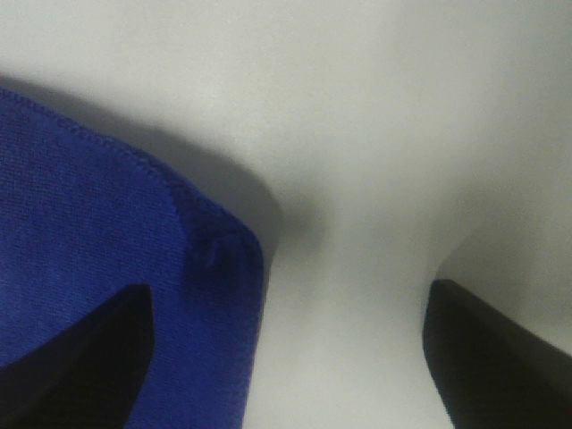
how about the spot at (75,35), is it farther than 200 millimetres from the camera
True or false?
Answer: false
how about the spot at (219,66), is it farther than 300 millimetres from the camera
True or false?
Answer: false
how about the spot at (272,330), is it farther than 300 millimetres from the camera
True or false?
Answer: false
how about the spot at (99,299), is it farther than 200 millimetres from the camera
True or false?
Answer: false
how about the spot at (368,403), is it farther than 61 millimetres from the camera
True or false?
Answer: true
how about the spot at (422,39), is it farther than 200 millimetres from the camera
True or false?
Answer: false
